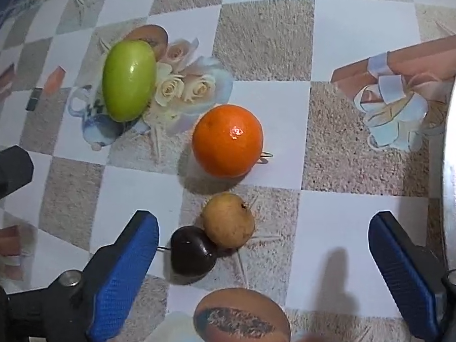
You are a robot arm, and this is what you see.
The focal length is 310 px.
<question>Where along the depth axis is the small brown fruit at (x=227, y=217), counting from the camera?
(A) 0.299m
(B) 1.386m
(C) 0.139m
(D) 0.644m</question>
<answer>C</answer>
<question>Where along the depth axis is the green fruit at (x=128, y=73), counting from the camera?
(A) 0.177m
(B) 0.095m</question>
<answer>A</answer>
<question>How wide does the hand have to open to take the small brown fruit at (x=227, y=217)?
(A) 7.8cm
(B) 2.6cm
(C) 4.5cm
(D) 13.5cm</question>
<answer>B</answer>
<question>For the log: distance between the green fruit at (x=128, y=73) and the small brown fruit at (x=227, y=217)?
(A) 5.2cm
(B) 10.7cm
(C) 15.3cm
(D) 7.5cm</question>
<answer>B</answer>
